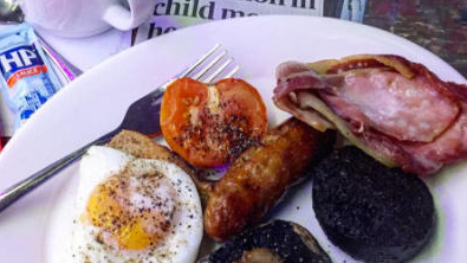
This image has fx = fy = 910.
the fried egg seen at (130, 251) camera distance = 0.469 m.
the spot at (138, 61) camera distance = 0.537 m.
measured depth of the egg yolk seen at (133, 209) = 0.475 m.
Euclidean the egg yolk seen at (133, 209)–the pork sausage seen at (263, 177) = 0.070 m.
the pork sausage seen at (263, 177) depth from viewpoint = 0.474 m.
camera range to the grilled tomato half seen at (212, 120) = 0.513 m.
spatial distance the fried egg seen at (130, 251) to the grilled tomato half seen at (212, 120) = 0.091 m.
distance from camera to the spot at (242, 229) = 0.469 m.
